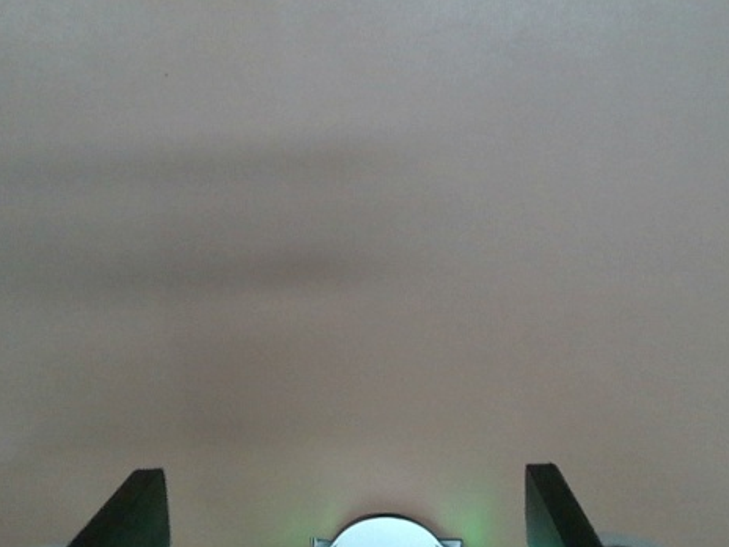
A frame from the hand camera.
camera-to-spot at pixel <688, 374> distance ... 64.7 cm
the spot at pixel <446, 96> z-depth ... 56.6 cm
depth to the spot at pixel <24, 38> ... 57.5 cm
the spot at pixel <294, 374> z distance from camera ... 67.6 cm
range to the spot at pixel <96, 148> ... 60.6 cm
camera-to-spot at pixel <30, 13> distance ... 56.7 cm
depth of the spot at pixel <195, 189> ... 61.3 cm
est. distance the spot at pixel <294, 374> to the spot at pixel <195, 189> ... 22.5 cm
